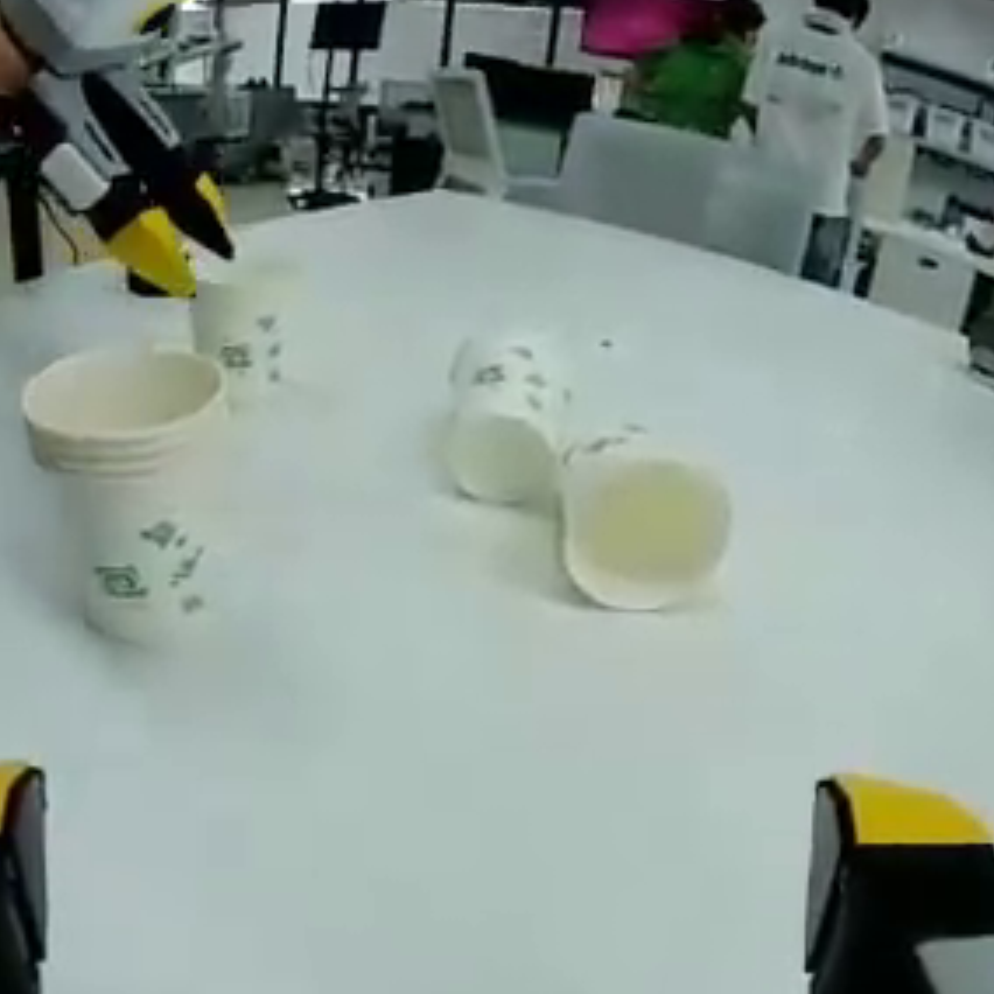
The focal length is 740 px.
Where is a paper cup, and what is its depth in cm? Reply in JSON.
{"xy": [509, 383], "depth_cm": 37.2}
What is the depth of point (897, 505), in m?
0.421
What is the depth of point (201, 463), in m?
0.234
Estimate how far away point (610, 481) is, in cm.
29.4
